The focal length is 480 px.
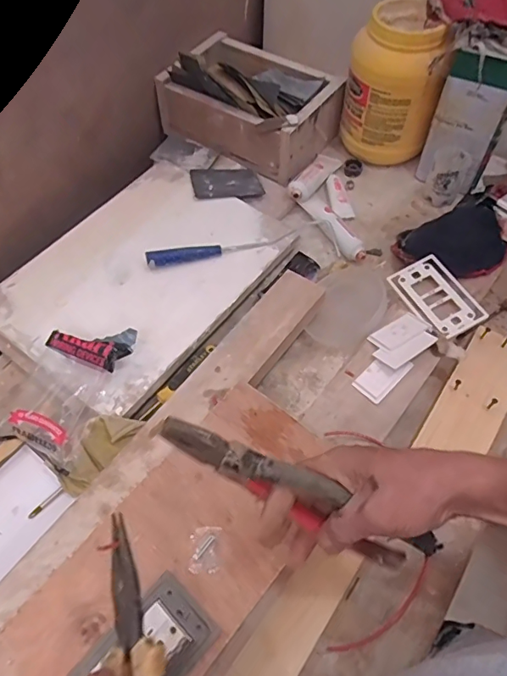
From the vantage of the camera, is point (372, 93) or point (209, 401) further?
point (372, 93)

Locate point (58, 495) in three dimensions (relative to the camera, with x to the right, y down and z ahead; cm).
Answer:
(-23.5, 19.0, 58.2)

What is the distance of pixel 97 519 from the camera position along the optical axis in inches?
20.24

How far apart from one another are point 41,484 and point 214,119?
0.65 metres

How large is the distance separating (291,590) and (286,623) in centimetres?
3.1

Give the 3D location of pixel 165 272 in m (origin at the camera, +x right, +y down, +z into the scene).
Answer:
(-0.126, -0.095, 0.698)

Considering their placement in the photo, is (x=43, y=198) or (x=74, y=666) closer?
(x=74, y=666)

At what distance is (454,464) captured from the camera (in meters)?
0.35

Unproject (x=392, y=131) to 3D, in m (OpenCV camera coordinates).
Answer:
(0.233, -0.348, 0.815)

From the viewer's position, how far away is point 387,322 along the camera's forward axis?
0.66m

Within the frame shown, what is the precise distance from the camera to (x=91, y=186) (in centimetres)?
86.1

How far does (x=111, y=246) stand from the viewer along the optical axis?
2.428ft

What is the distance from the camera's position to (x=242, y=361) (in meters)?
0.61

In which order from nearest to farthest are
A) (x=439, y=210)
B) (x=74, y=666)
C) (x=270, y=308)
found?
(x=74, y=666)
(x=270, y=308)
(x=439, y=210)

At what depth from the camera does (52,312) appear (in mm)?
685

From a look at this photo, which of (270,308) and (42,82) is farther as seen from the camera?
(42,82)

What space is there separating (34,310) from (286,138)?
0.47 meters

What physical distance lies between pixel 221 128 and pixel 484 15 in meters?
0.43

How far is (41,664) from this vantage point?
1.400ft

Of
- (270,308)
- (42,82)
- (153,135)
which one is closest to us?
(270,308)

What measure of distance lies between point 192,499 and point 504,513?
29.0cm

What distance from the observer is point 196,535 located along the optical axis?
0.48 meters

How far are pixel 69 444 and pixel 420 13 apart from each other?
0.83 metres
